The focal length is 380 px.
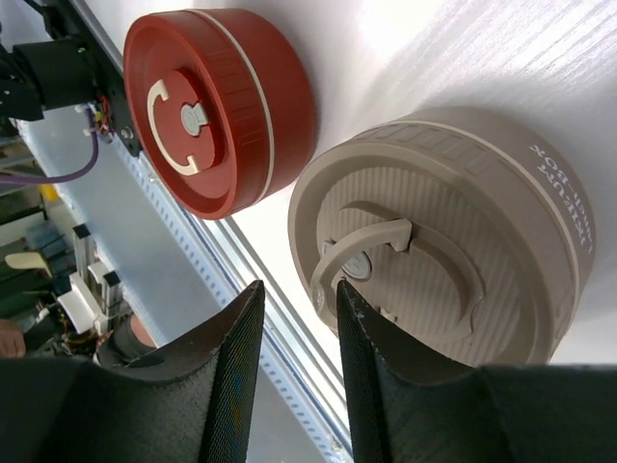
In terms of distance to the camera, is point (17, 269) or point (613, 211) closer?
point (613, 211)

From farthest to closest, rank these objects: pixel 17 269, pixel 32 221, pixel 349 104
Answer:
pixel 32 221 > pixel 17 269 > pixel 349 104

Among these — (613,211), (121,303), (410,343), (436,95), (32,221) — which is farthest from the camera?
(32,221)

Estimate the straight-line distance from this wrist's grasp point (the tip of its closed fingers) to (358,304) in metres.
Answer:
0.04

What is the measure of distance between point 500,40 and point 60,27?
0.47m

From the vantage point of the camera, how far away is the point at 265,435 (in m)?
0.56

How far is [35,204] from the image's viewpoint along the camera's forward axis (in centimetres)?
316.7

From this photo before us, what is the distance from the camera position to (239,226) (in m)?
0.34

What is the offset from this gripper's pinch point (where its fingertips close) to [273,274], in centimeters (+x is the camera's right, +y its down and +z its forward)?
(-2.8, 1.5, 19.0)

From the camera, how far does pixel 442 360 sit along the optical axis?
0.07 m

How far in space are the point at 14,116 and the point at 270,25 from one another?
0.30 m

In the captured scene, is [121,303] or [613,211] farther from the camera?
[121,303]

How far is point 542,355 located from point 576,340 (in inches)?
2.79

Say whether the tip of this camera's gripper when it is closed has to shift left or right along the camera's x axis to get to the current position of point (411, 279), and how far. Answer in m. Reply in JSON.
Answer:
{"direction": "right", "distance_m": 0.042}

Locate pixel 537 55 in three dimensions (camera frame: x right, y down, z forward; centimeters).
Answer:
(8.2, -6.4, 13.3)

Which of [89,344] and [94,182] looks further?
[89,344]

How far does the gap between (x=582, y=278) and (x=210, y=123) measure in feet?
0.57

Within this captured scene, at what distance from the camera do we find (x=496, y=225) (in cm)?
11.0

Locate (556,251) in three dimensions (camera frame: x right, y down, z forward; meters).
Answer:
(0.075, 0.005, 0.113)

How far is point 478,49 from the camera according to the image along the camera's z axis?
0.15m

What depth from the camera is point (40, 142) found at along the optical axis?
75.9 cm

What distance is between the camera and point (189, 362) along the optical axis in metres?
0.07

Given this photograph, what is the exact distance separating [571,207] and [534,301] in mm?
37

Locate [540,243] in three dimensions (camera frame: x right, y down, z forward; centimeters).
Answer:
(6.8, 0.3, 10.9)

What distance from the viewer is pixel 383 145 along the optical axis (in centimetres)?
12.5

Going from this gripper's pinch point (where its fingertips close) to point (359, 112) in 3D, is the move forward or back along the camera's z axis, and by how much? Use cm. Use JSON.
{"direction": "forward", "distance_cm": 4.9}

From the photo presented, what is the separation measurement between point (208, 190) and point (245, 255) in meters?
0.13
